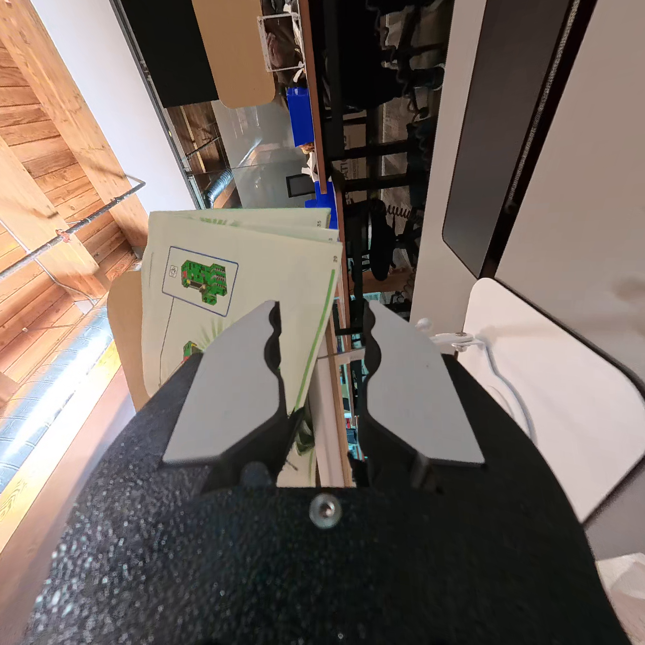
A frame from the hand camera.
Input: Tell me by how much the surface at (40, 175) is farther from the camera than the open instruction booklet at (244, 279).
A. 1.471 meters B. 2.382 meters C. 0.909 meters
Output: B
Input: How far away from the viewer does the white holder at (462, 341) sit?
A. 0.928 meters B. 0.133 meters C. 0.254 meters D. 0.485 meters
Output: C
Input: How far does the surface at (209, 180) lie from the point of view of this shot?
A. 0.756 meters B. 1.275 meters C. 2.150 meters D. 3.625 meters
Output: D
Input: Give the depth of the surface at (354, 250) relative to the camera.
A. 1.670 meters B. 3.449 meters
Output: A
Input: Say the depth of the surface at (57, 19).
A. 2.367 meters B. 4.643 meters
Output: A
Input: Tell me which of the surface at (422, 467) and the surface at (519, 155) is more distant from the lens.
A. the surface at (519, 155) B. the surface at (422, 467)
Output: A
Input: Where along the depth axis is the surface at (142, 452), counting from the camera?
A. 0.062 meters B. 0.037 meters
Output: A
